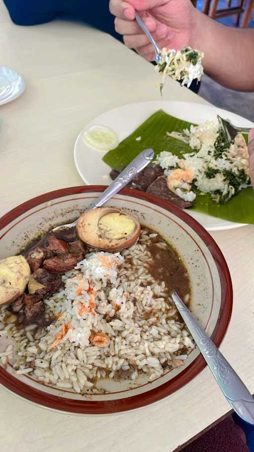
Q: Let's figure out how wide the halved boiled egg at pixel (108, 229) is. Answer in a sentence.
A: The width of the halved boiled egg at pixel (108, 229) is 34 mm.
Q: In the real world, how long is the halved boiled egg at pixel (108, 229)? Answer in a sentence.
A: The actual length of the halved boiled egg at pixel (108, 229) is close to 52 mm.
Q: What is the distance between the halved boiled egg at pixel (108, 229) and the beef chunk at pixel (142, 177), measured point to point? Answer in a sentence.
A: Going straight from the halved boiled egg at pixel (108, 229) to the beef chunk at pixel (142, 177) covers 99 mm.
